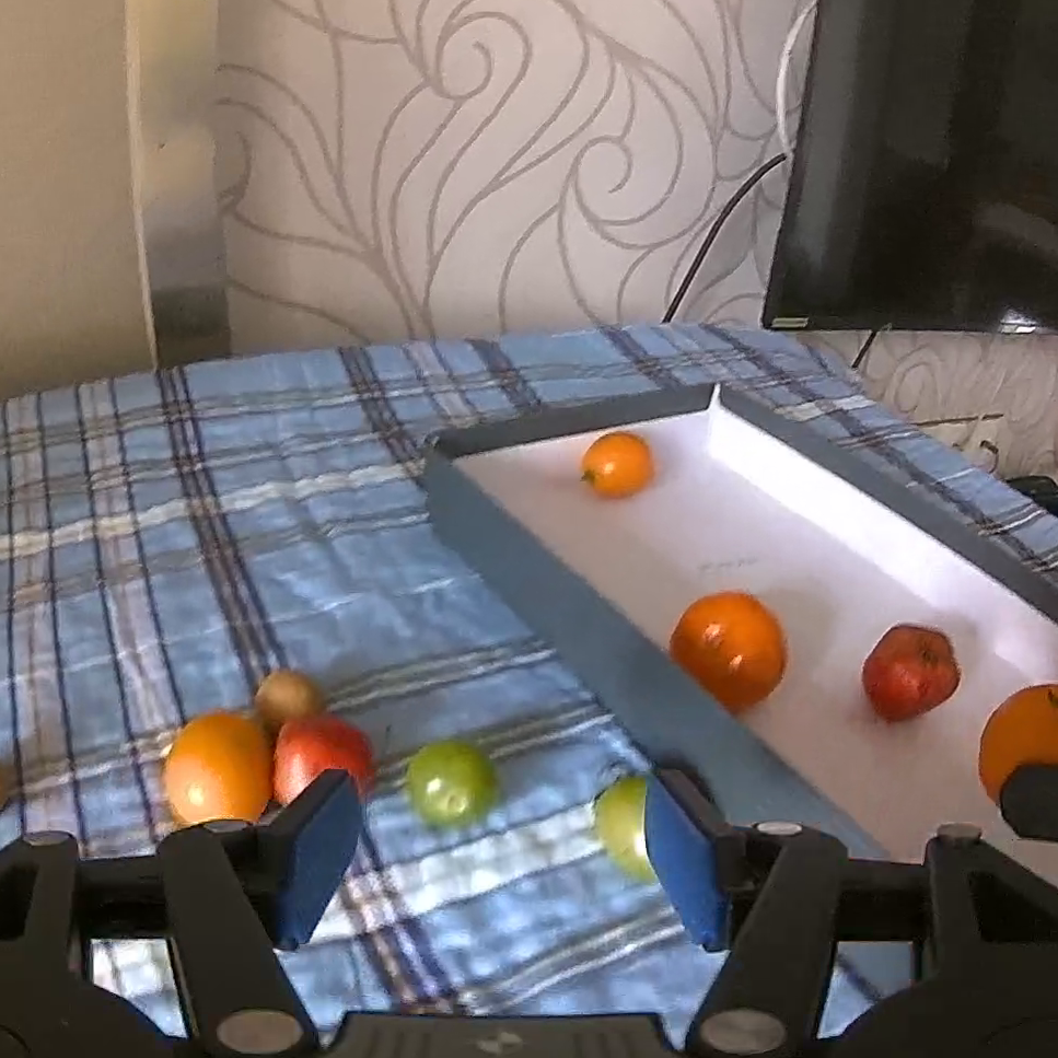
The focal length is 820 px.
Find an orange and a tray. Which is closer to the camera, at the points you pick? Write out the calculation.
Orange: at (727, 639), depth ≈ 25.4 cm
Tray: at (757, 506), depth ≈ 38.5 cm
Comparison: 25.4 < 38.5
Answer: orange
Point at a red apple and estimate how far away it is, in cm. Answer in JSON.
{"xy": [909, 669], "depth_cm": 25.0}
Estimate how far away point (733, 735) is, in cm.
21.6
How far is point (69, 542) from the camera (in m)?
0.331
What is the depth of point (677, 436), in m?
0.409
